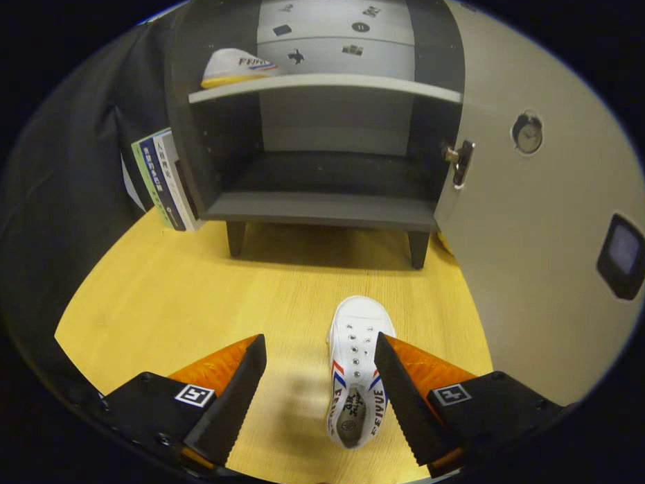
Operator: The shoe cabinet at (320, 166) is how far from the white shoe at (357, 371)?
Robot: Approx. 385 mm.
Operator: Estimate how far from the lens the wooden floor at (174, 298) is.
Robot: Approx. 309 mm.
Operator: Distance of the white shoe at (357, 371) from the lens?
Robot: Approx. 189 mm.
